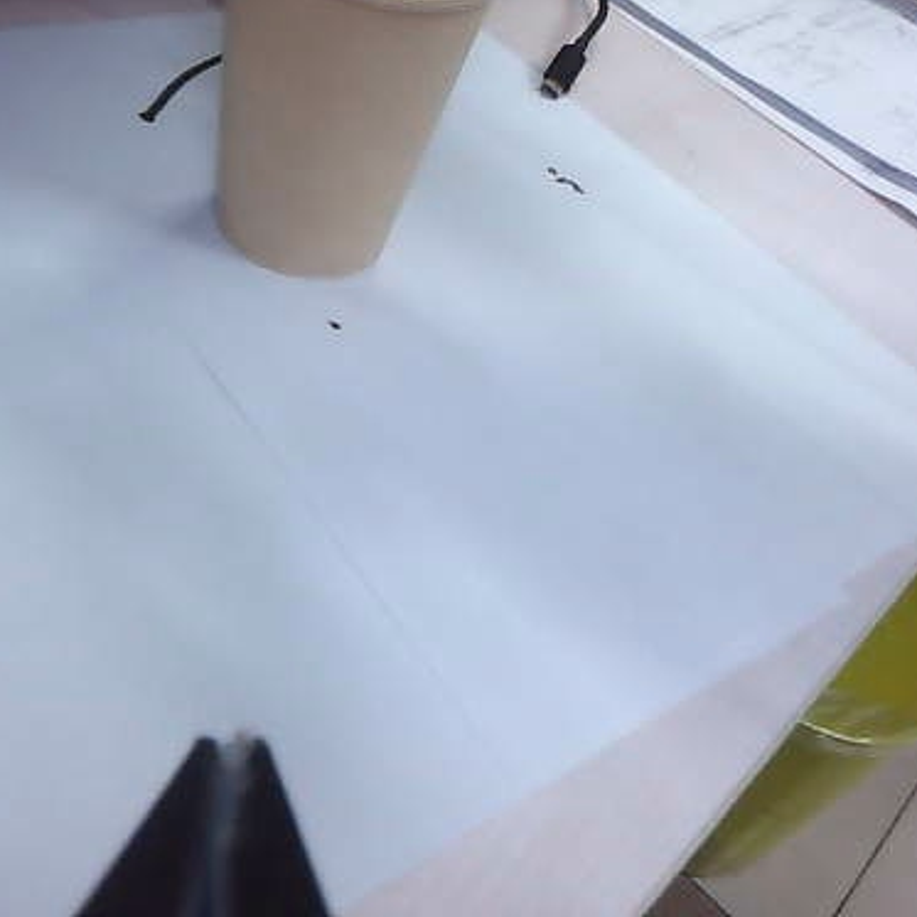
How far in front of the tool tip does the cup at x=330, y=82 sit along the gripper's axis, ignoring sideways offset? 20.2 centimetres
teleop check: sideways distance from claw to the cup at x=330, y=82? right: 0.4 centimetres
